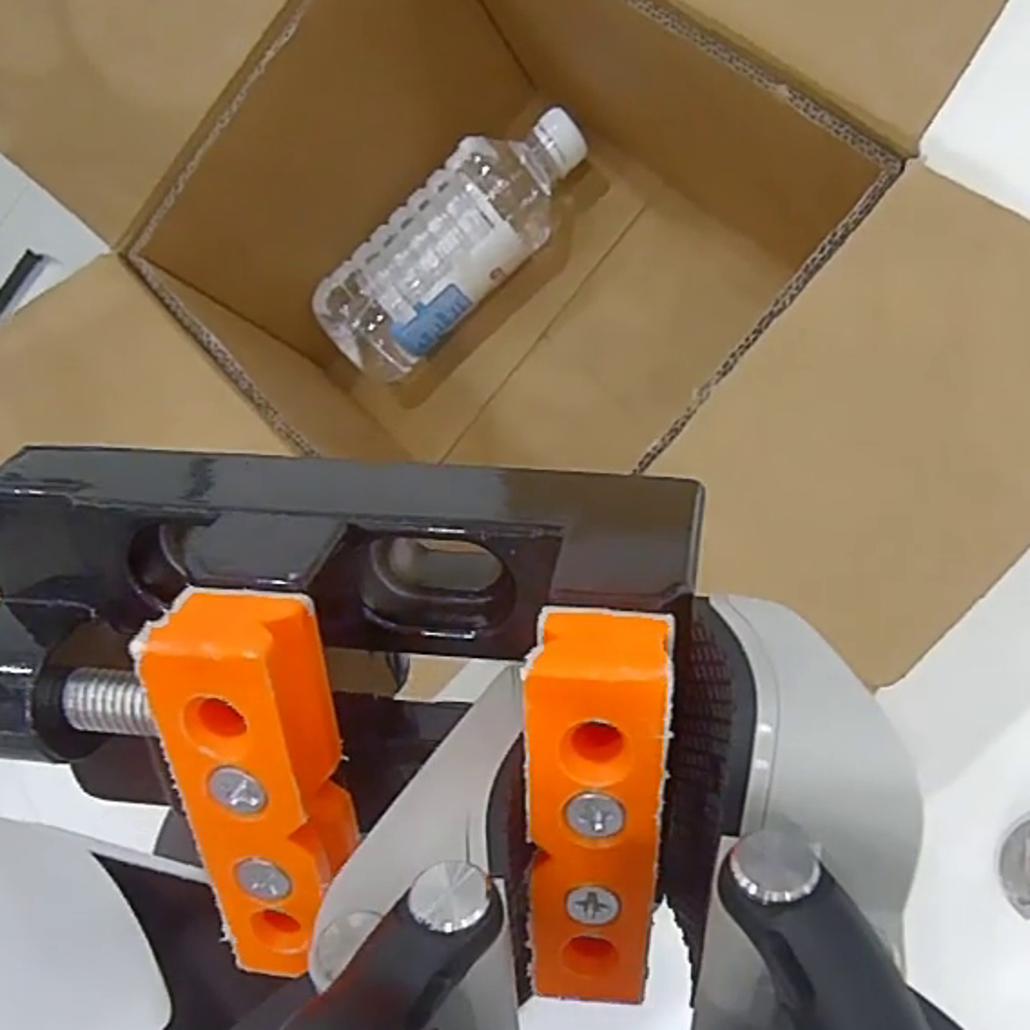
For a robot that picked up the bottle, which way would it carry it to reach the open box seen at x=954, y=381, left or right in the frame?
Right.

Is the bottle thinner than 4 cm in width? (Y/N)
N.

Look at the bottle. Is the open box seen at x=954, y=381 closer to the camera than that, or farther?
Closer.

